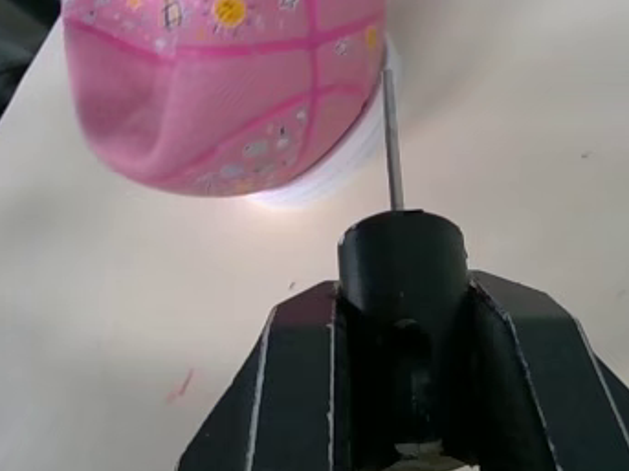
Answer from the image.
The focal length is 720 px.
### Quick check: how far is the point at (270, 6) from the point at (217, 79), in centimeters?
It comes to 3.4 cm.

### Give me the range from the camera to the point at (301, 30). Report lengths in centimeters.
Maybe 27.6 cm.

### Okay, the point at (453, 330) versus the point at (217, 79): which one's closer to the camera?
The point at (453, 330) is the nearer one.

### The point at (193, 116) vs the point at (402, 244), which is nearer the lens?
The point at (402, 244), it seems.

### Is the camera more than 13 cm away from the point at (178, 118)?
Yes

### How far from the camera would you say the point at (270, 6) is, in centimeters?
The point at (270, 6) sits about 26.8 cm away.

